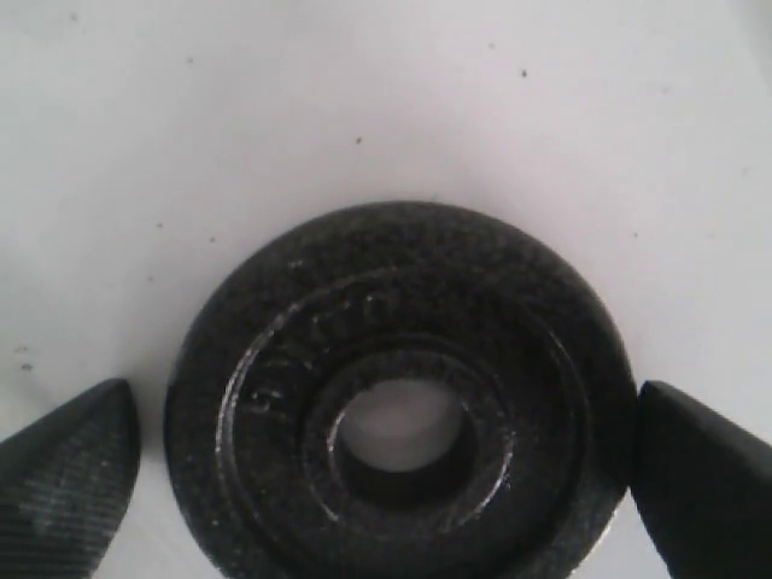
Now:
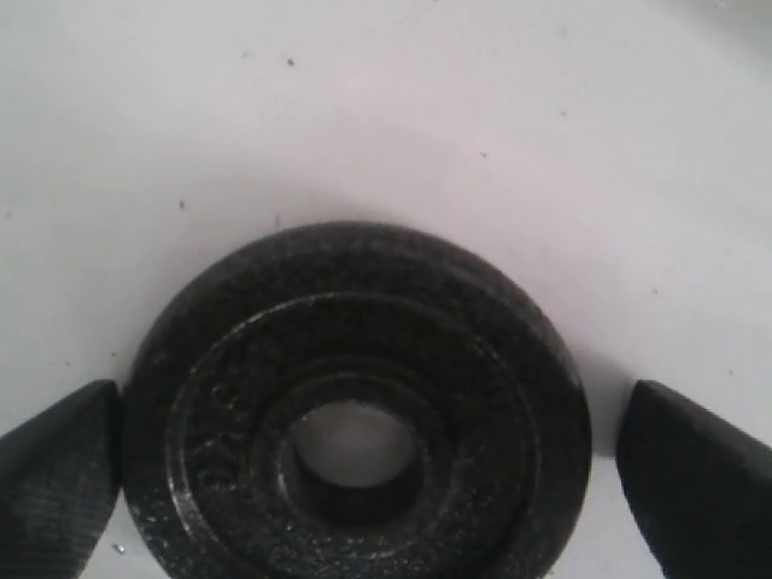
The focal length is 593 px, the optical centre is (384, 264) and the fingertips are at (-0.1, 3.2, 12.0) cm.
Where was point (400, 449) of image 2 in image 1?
[444, 433]
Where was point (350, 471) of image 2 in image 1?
[390, 455]
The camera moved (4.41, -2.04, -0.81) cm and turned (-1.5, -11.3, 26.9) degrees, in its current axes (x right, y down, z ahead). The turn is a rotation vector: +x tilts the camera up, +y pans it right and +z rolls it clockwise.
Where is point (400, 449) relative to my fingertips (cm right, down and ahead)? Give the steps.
In image 1: (444, 433)
Lens distortion: small
With the camera's turn undone = (444, 433) rotated by (1.5, 11.3, -26.9) degrees = (632, 350)
Parallax in x = 632 - 400 = 232 px
Pixels from centre = 632 - 384 = 248 px
Depth = (focal length * move right - pixels from centre * move ahead) / parallax = (593 * 4.41 - 248 * (-0.81)) / 232 = (2615.13 - (-200.88)) / 232 = 2816.01 / 232 = 12.1 cm
Right of the camera = (x - centre x) * depth / focal length = (400 - 384) * 12.1 / 593 = 0.3 cm
Down from the camera = (y - centre y) * depth / focal length = (449 - 264) * 12.1 / 593 = 3.8 cm
From the fingertips = (right, down, depth) - fingertips = (0.3, 3.8, 12.1) - (-0.1, 3.2, 12.0) = (0.4, 0.6, 0.1) cm
Between the fingers? yes
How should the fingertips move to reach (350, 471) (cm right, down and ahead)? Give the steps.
In image 1: (390, 455)
Lens distortion: small
With the camera's turn undone = (390, 455) rotated by (1.5, 11.3, -26.9) degrees = (590, 394)
Parallax in x = 590 - 350 = 240 px
Pixels from centre = 590 - 384 = 206 px
Depth = (focal length * move right - pixels from centre * move ahead) / parallax = (593 * 4.41 - 206 * (-0.81)) / 240 = (2615.13 - (-166.86)) / 240 = 2781.99 / 240 = 11.6 cm
Right of the camera = (x - centre x) * depth / focal length = (350 - 384) * 11.6 / 593 = -0.7 cm
Down from the camera = (y - centre y) * depth / focal length = (471 - 264) * 11.6 / 593 = 4.0 cm
From the fingertips = (right, down, depth) - fingertips = (-0.7, 4.0, 11.6) - (-0.1, 3.2, 12.0) = (-0.6, 0.8, -0.4) cm
Between the fingers? yes
